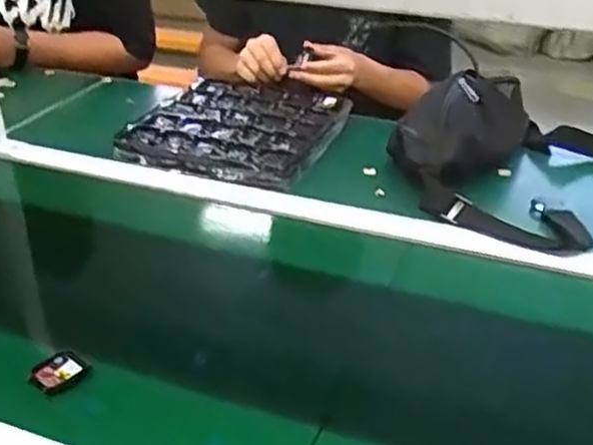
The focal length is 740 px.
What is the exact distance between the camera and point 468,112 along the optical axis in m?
0.964

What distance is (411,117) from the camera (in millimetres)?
965

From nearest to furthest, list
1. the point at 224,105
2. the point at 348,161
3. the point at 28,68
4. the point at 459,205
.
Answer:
1. the point at 459,205
2. the point at 348,161
3. the point at 224,105
4. the point at 28,68

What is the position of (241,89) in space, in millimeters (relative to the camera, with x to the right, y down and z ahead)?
(-87, -212, 1184)

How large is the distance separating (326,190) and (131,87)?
1.617 feet

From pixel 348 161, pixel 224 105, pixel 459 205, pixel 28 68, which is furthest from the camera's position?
pixel 28 68

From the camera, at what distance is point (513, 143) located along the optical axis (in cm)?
104.4

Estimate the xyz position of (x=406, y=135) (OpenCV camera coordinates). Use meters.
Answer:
(0.139, -0.110, 0.941)

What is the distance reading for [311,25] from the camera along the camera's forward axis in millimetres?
1200

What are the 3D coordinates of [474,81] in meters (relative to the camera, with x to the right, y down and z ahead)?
(0.238, -0.188, 0.992)

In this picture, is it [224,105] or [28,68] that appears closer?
[224,105]

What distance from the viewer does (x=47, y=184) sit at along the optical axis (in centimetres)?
132.6

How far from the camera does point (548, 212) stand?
89.2cm

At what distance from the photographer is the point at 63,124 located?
3.976ft

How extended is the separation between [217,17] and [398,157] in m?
0.558

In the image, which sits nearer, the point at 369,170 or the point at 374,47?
the point at 369,170

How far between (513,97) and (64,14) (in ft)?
2.717

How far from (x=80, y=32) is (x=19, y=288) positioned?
0.527 metres

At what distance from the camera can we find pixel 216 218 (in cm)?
174.3

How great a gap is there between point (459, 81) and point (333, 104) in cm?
22.2

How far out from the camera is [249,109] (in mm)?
1130

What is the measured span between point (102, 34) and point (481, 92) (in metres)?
0.880

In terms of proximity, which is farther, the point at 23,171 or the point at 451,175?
the point at 23,171
